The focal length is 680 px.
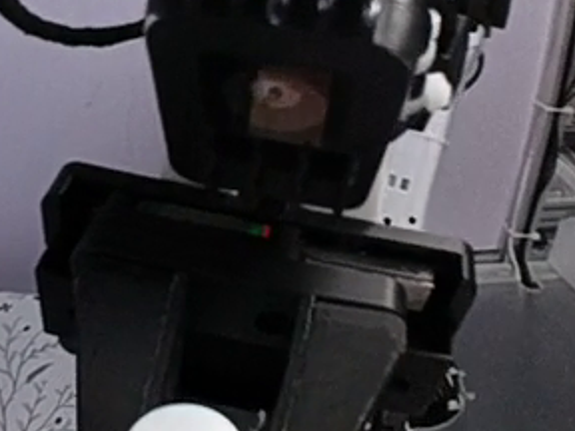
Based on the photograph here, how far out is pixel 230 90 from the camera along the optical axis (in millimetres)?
91

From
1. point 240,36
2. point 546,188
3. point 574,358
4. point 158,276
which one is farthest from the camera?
point 546,188

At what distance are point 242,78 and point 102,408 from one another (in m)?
0.069

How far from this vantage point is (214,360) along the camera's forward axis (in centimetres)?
15.4

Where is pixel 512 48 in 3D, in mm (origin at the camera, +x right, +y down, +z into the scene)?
(242, -169, 686)

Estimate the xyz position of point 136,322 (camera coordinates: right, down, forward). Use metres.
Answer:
(-0.029, 0.021, 0.129)

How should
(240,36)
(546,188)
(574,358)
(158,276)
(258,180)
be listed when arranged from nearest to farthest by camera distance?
1. (240,36)
2. (258,180)
3. (158,276)
4. (574,358)
5. (546,188)

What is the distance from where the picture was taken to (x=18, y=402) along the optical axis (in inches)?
21.31

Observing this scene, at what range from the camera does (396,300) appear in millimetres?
139

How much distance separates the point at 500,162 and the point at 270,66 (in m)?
0.712

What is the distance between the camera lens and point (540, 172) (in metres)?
0.746

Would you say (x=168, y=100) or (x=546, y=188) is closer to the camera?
(x=168, y=100)

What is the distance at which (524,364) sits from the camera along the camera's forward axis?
650 mm

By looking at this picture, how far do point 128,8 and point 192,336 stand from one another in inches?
20.37

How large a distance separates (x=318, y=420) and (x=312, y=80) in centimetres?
6.7

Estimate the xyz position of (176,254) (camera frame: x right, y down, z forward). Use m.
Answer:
(-0.023, 0.008, 0.139)

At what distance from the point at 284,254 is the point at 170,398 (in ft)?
0.125

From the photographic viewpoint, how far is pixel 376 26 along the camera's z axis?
0.076 metres

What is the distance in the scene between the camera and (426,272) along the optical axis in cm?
15.3

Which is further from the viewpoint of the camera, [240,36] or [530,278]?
[530,278]

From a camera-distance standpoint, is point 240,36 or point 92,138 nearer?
point 240,36

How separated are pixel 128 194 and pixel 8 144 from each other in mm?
561

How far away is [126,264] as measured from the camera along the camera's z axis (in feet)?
0.447
